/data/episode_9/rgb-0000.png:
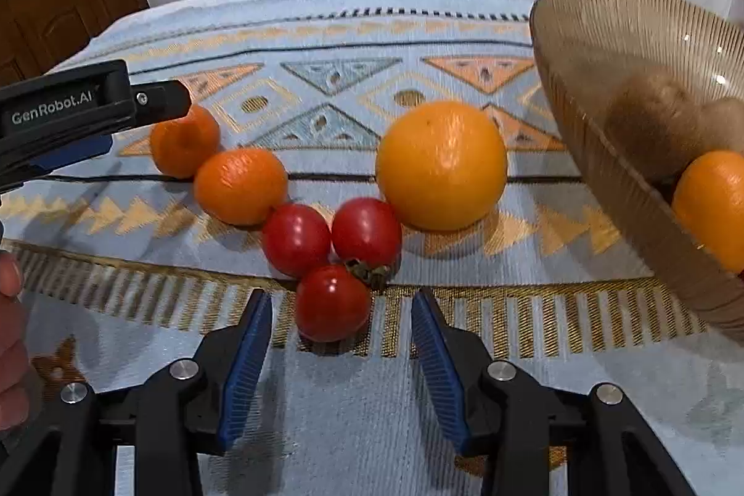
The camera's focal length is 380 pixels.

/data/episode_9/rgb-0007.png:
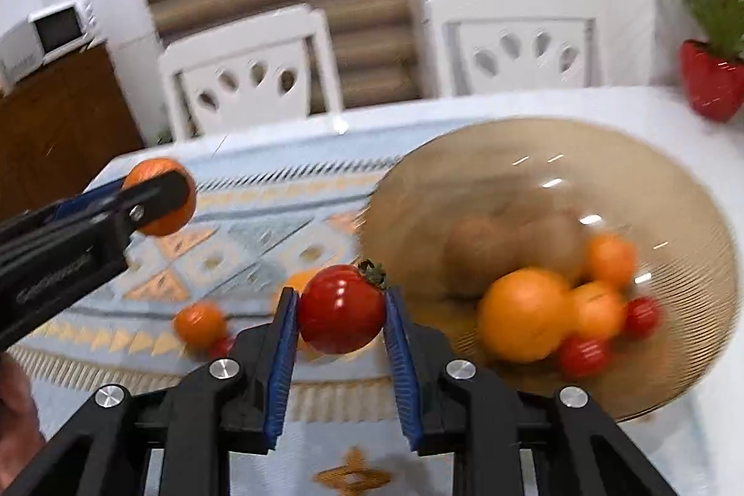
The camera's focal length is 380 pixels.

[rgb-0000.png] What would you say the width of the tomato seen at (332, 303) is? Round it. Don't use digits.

Three centimetres

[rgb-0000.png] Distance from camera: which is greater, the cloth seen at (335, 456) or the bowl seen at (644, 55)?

The bowl

